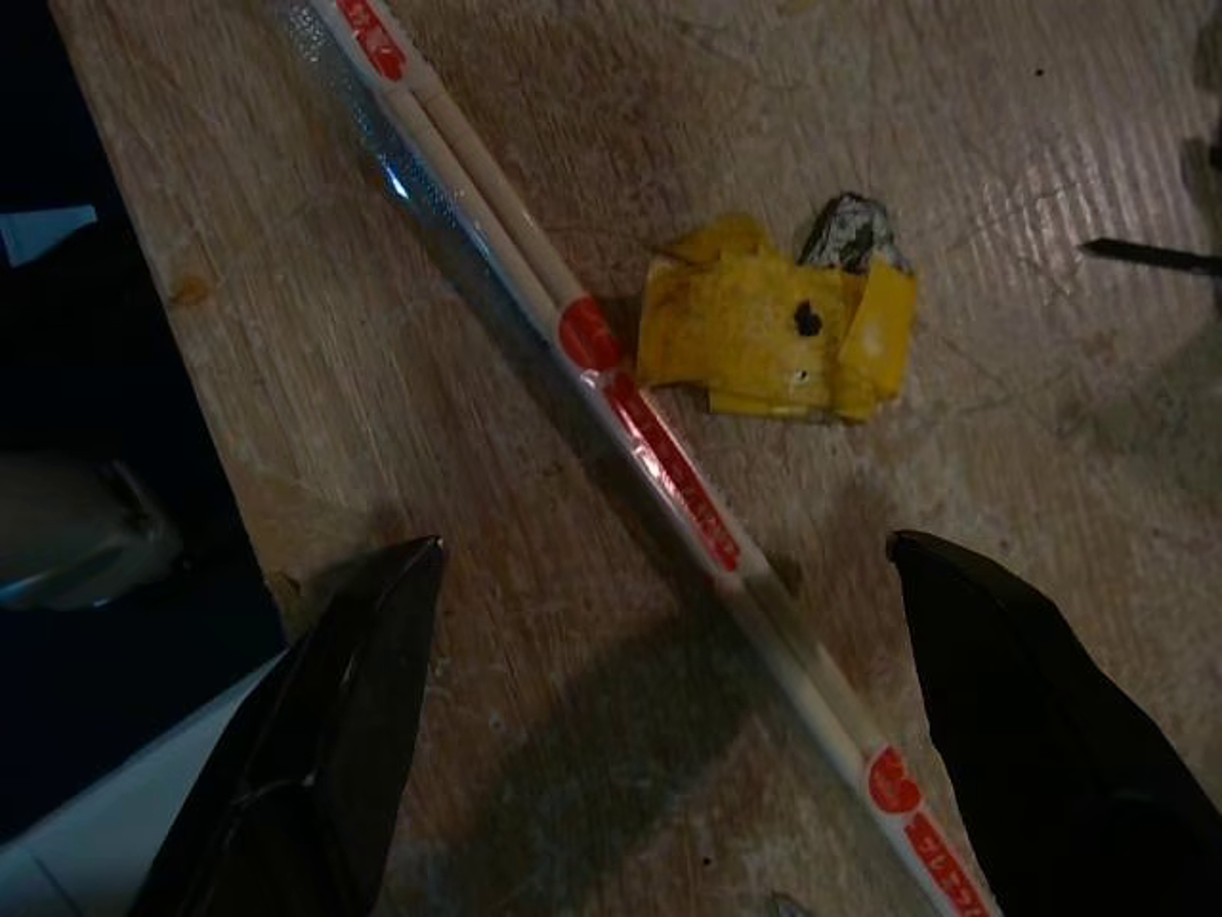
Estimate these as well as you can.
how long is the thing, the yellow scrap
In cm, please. 4.1cm.
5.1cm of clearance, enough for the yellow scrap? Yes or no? Yes.
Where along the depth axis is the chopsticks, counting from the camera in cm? 11.3cm.
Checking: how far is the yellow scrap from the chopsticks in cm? 2.6cm.
